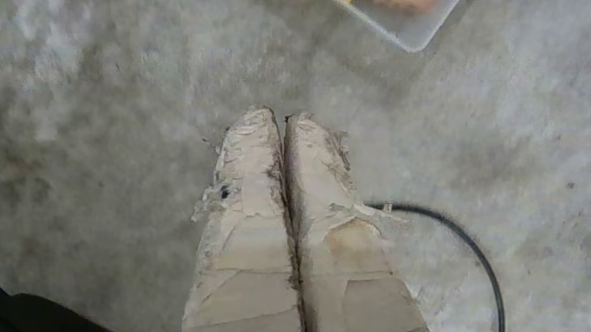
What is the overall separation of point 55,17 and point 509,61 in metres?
0.434

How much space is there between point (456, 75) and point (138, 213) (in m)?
0.338

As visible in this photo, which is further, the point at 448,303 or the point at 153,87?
the point at 448,303

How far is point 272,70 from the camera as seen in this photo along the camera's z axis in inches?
19.67

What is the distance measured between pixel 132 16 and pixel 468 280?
1.387 feet

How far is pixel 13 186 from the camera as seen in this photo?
0.503m

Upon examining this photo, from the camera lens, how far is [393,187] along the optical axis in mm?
526

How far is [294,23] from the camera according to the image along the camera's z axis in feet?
1.619

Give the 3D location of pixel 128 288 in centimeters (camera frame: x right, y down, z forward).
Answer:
(-17.5, 12.9, 52.8)

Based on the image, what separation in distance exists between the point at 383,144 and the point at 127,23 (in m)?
0.273

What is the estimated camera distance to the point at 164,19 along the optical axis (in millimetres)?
485

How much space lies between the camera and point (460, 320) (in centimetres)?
55.4

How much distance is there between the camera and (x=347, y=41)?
1.639 ft

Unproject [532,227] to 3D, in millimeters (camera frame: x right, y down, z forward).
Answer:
(230, 61, 542)

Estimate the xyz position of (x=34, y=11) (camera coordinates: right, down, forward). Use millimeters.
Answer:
(-253, -149, 476)

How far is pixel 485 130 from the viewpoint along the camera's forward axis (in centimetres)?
52.1

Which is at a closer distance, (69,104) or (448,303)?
(69,104)

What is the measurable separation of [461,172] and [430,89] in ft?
0.286

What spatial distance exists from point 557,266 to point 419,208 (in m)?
0.152

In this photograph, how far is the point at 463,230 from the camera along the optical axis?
1.763ft
